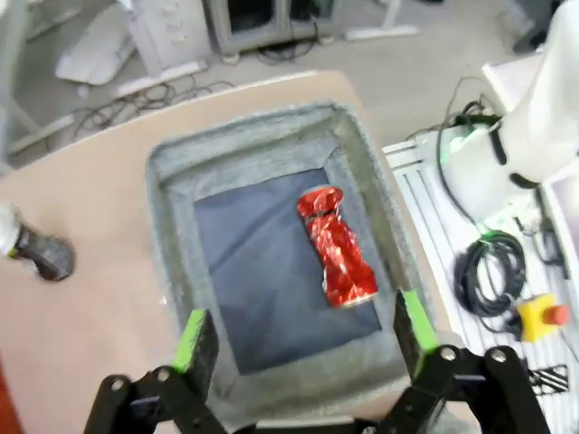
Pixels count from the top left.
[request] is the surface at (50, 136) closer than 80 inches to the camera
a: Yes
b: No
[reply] a
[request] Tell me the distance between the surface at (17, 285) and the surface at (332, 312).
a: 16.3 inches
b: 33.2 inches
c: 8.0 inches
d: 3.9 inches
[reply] a
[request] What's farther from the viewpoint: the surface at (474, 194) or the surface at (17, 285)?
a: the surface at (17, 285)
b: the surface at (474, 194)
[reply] b
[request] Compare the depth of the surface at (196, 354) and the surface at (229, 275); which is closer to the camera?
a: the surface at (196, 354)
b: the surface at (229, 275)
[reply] a
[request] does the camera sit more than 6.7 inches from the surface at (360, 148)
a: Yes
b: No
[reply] a
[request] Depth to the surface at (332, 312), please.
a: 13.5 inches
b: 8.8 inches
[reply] a
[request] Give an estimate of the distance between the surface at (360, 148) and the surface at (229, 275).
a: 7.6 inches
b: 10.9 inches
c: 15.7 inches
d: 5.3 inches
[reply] a
